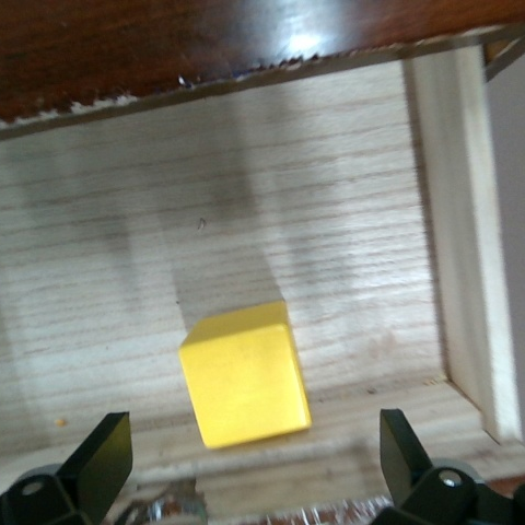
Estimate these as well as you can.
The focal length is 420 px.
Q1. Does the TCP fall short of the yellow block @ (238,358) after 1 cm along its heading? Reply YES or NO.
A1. YES

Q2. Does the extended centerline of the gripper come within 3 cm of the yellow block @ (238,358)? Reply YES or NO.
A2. YES

